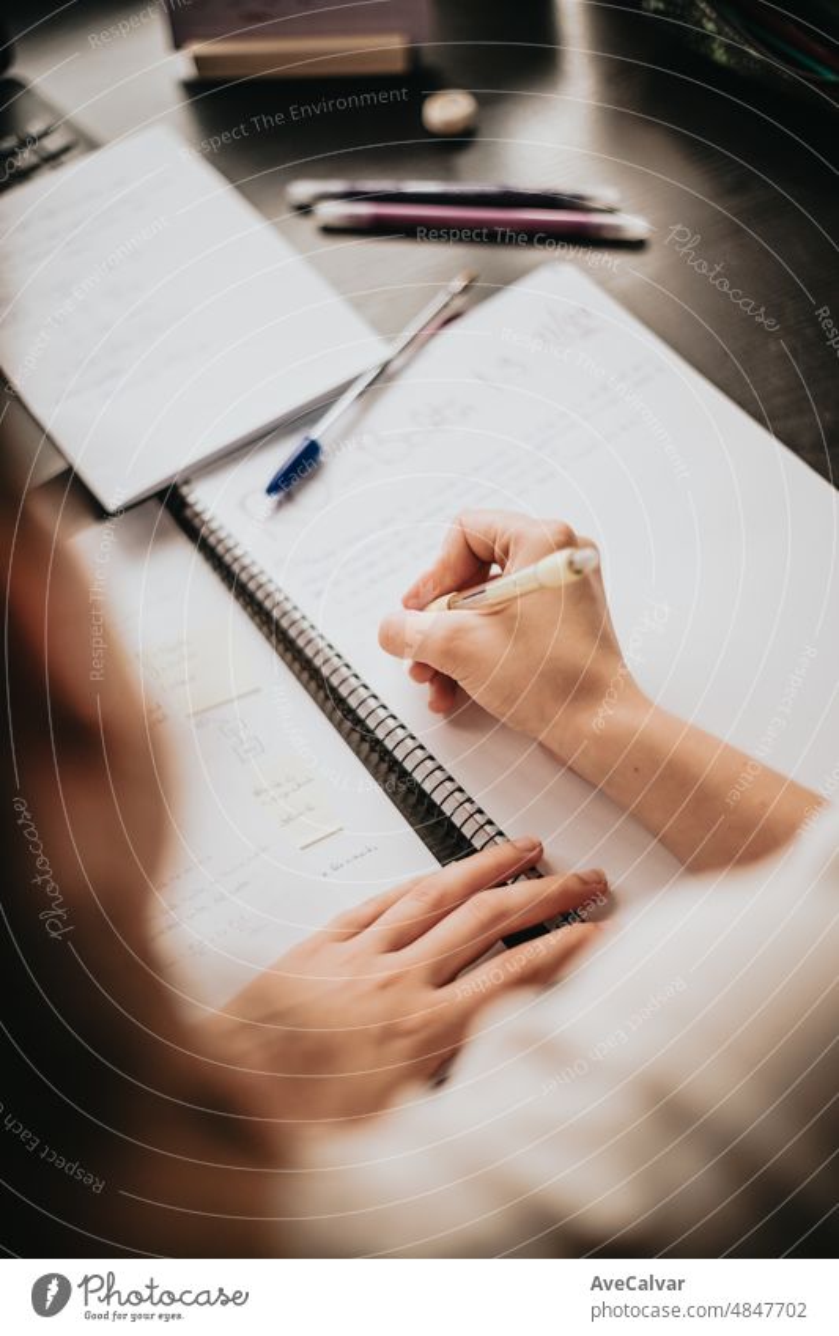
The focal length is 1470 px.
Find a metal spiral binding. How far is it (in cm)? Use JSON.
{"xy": [347, 696], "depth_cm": 59.2}
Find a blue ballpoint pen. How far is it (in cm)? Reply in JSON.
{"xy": [358, 387], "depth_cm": 66.2}
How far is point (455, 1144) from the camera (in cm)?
54.3
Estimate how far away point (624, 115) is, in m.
0.72
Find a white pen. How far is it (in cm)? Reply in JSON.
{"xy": [521, 581], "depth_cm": 58.7}
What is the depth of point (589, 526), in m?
0.63
